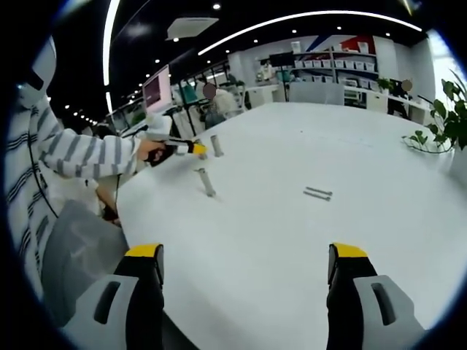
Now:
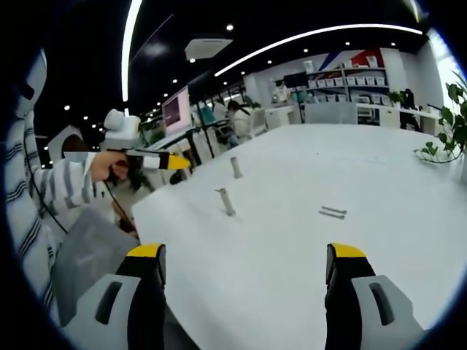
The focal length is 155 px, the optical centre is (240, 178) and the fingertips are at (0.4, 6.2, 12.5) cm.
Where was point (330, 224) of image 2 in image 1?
[316, 206]
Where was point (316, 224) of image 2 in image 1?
[300, 206]
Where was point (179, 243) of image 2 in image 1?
[161, 226]
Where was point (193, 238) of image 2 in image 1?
[174, 221]
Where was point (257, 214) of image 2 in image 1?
[239, 195]
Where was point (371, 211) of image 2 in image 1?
[357, 194]
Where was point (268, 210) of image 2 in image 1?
[249, 190]
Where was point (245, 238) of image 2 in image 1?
[226, 221]
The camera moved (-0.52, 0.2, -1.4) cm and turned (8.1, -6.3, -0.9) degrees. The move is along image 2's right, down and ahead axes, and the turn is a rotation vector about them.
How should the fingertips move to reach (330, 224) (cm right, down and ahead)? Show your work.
Match in image 1: (316, 206)
Lens distortion: too large to triangulate
Depth by eye ≈ 22.5 cm
Right of the camera ≈ 15.4 cm
Down from the camera ≈ 8.0 cm
From the fingertips = (right, down, depth) - fingertips = (15.4, 8.0, 22.5) - (0.4, 6.2, 12.5) = (15.0, 1.8, 10.0) cm
If I closed now, would that point be between the fingertips? no
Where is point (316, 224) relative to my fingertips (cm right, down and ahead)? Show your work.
Match in image 1: (300, 206)
Lens distortion: too large to triangulate
Depth by eye ≈ 23.8 cm
Right of the camera ≈ 13.0 cm
Down from the camera ≈ 8.1 cm
From the fingertips = (right, down, depth) - fingertips = (13.0, 8.1, 23.8) - (0.4, 6.2, 12.5) = (12.6, 1.9, 11.3) cm
If I closed now, would that point be between the fingertips? no
